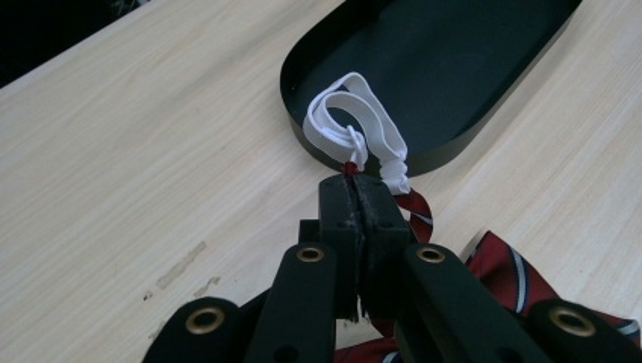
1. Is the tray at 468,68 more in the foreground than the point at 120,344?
No
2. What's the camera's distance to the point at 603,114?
That's 23.1 centimetres.
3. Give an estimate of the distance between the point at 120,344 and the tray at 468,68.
Close to 31.3 centimetres.
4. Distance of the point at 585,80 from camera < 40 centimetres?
Yes
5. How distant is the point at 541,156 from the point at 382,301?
Best guess: 19.8 centimetres.
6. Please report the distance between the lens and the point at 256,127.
Its depth is about 26.5 centimetres.
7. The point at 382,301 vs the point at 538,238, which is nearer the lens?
The point at 382,301 is nearer.
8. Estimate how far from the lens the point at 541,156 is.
Close to 22.1 centimetres.
